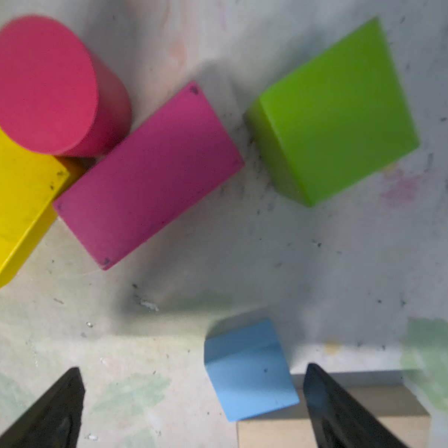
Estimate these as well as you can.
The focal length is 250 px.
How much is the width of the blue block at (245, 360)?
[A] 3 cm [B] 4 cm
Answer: A
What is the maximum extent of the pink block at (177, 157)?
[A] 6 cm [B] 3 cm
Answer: A
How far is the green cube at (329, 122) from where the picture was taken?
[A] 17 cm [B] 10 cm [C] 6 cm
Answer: C
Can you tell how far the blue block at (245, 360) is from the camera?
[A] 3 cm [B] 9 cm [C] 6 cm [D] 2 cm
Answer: B
